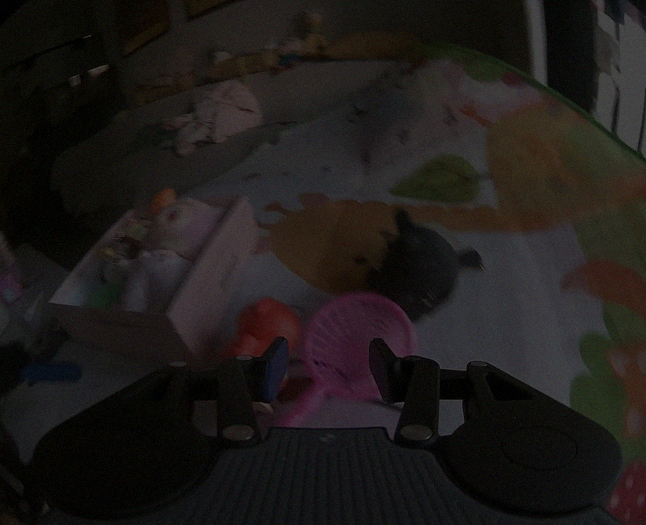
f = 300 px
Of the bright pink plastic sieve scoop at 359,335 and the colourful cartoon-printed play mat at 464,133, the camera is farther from the colourful cartoon-printed play mat.
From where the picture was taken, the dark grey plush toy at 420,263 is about 8.6 in away.
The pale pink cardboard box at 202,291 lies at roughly 9.5 in from the camera.
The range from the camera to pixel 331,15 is 39.7 in.
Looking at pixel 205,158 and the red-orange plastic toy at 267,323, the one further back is pixel 205,158.
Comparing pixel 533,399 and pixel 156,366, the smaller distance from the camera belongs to pixel 533,399.
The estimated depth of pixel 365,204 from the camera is 16.4 in.
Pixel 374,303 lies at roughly 8.7 in from the camera.
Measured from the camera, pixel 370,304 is 8.7 in away.
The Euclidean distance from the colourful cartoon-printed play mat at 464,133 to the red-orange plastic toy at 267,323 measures 18.1 in.
